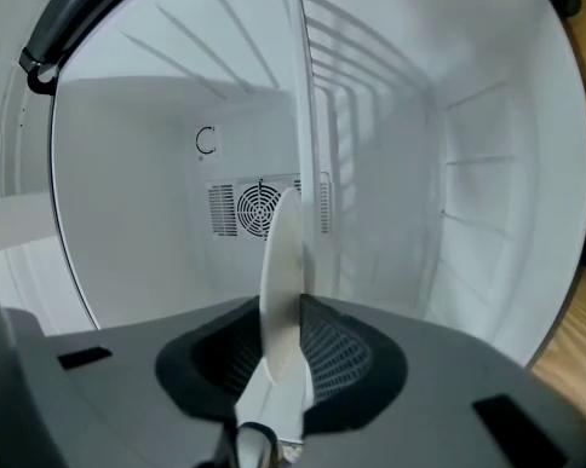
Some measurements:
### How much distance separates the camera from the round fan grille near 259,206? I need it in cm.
26.4 cm.

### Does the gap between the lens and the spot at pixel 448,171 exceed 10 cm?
Yes.

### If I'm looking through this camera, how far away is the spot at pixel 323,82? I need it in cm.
18.4 cm.

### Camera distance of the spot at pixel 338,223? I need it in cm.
26.0 cm.

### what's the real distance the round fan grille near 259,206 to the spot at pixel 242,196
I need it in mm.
32 mm.

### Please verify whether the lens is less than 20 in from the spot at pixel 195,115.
Yes.

